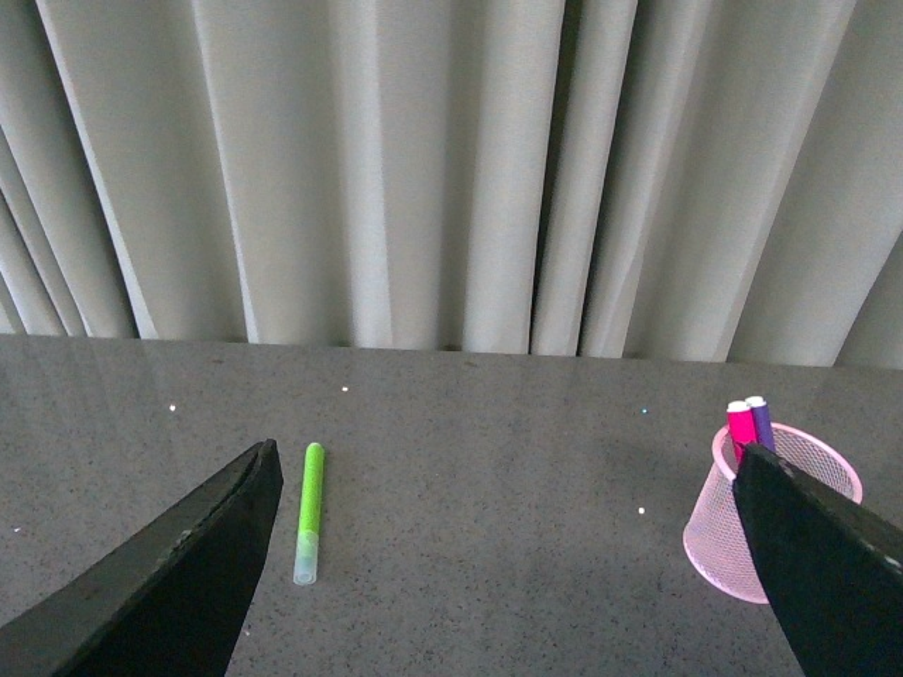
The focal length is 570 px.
### What distance separates the purple pen at [756, 402] from the camera? (Unit: centimeters)
approximately 37.4 cm

### Which way is the purple pen at [756, 402] from the gripper, left or right?
right

